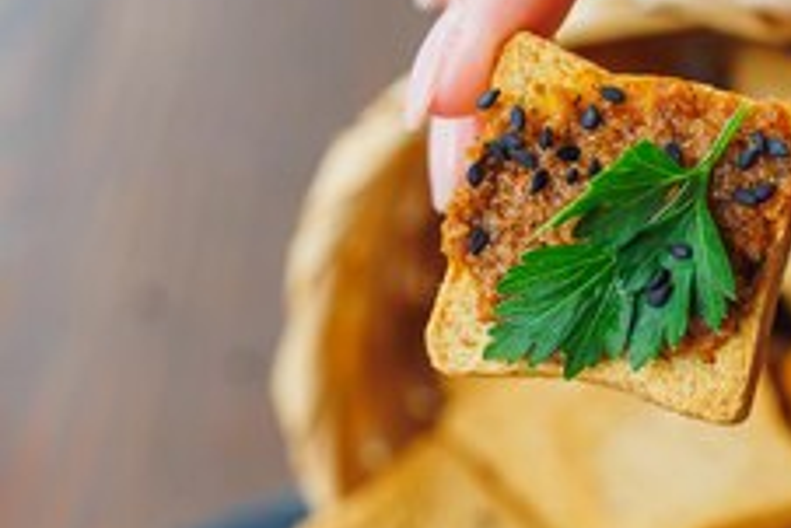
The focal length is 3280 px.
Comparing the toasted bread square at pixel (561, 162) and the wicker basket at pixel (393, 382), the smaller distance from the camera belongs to the toasted bread square.
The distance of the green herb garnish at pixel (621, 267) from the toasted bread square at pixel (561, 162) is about 0.7 inches.
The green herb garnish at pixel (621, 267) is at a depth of 16.7 inches.
